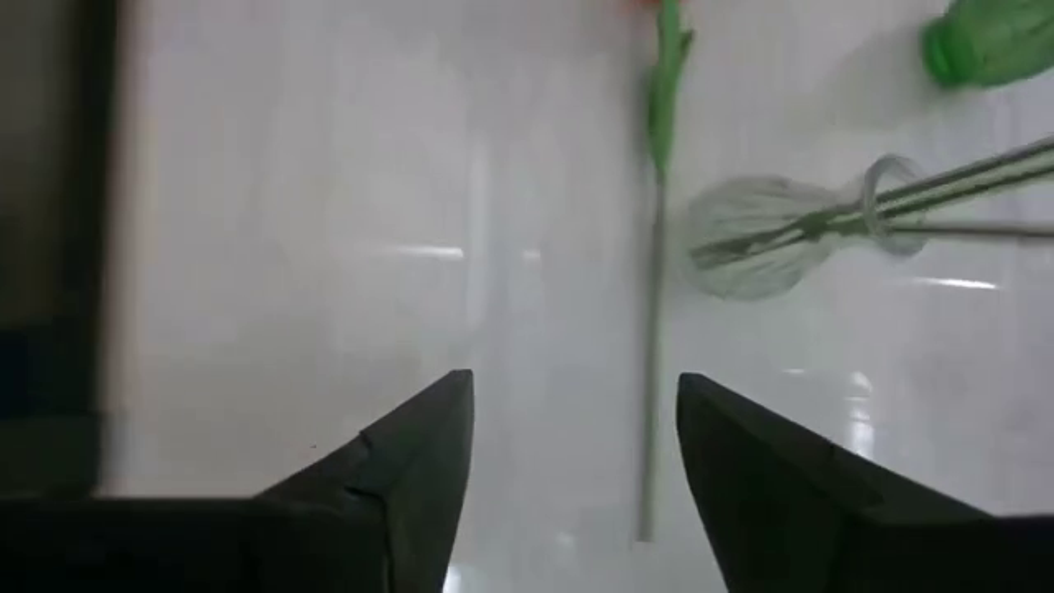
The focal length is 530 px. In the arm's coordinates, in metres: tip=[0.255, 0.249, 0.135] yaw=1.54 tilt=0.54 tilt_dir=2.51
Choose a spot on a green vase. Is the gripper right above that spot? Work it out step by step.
Green vase: pixel (990, 40)
Where the gripper would land: (454, 364)
Error right in the picture: about 0.349 m
Error up in the picture: about 0.209 m
Picture right, in the arm's axes = (cos(yaw), sin(yaw)) = (cos(1.54), sin(1.54)) = (0.031, 1.000)
Picture up, in the arm's axes = (-sin(yaw), cos(yaw)) = (-1.000, 0.031)
Move = error right * picture right + error up * picture up = 0.349 * (0.031, 1.000) + 0.209 * (-1.000, 0.031) = (-0.198, 0.355) m
Goal = tip + move = (0.255, 0.249) + (-0.198, 0.355) = (0.057, 0.604) m
Length of the move = sqrt((-0.198)^2 + 0.355^2) = 0.406 m
Lined up (within 0.02 m)? 0.406 >= 0.02, so no
